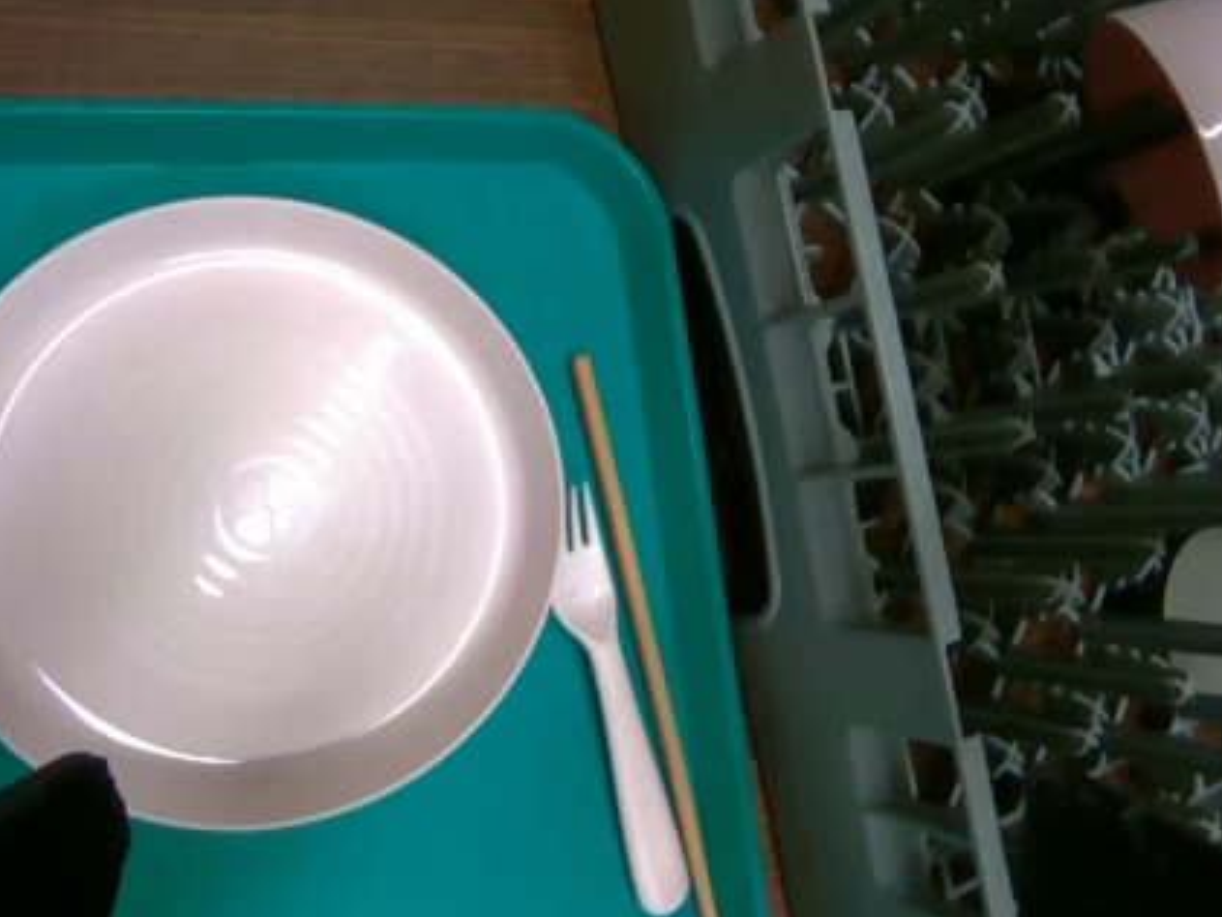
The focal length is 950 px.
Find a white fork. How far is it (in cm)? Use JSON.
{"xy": [581, 581], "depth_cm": 33.0}
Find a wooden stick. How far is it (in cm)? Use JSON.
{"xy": [581, 364], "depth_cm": 33.8}
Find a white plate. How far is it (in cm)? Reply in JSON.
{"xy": [239, 488], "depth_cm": 29.0}
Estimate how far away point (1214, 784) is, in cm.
43.4
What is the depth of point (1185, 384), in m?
0.436
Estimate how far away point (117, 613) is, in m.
0.274
